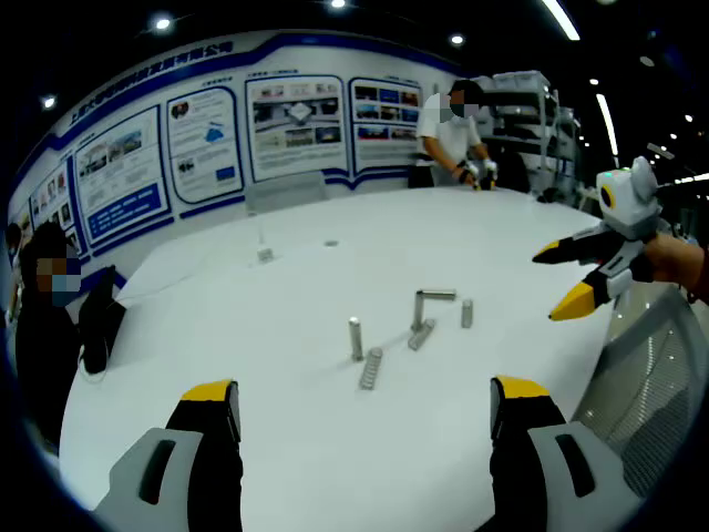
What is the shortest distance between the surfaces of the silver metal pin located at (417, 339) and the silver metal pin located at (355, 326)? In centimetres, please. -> 5.8 cm
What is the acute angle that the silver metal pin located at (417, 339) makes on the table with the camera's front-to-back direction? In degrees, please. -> 42 degrees
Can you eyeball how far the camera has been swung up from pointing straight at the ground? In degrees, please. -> 63 degrees
